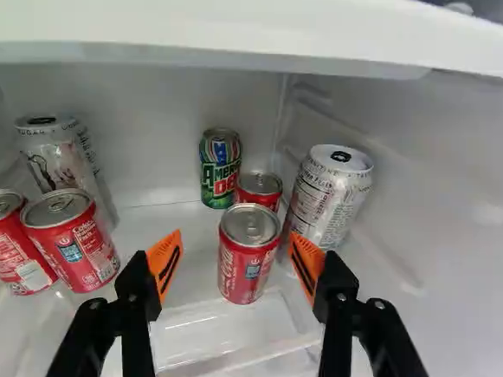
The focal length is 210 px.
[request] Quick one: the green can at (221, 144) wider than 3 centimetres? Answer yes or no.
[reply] Yes.
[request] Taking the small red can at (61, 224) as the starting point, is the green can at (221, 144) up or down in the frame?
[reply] up
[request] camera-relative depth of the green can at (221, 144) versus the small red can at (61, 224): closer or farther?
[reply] farther
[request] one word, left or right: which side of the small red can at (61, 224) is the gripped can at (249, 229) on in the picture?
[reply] right
